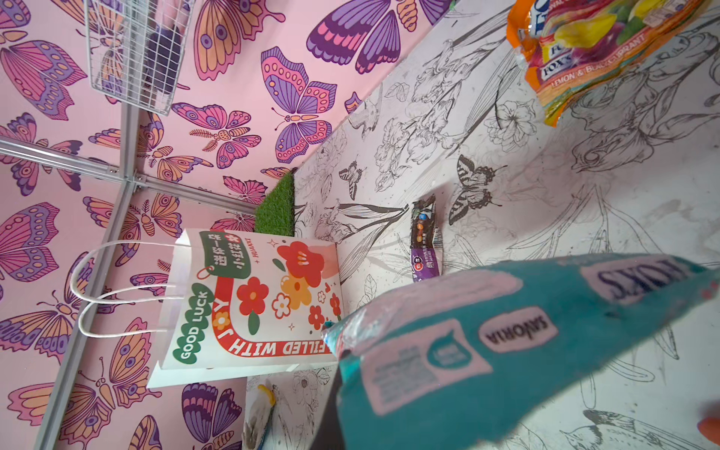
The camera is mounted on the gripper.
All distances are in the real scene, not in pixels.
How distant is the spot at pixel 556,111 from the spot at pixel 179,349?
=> 45.0cm.
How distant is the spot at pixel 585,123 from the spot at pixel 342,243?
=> 38.9cm.
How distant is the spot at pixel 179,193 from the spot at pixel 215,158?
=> 21.0cm.
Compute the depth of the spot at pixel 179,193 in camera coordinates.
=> 84.1cm.
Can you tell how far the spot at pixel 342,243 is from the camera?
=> 51.5cm.
